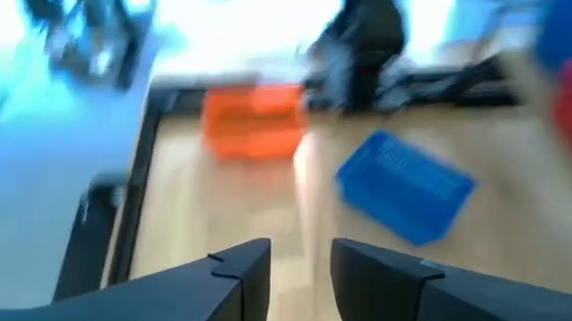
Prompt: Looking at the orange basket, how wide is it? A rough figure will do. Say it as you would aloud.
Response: Sixteen centimetres.

